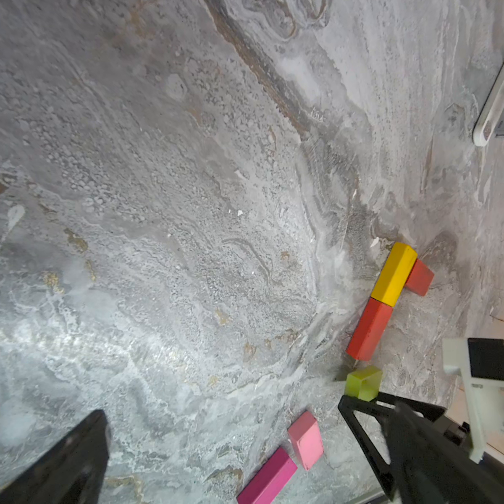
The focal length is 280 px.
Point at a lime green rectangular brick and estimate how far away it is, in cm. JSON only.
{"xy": [363, 382], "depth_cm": 29.0}
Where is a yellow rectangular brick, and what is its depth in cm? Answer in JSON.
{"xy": [394, 279], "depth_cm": 28.4}
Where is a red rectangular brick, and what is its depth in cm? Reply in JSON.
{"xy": [369, 329], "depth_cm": 28.6}
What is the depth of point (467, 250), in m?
0.412
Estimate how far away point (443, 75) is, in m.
0.252
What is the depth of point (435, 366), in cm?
49.3
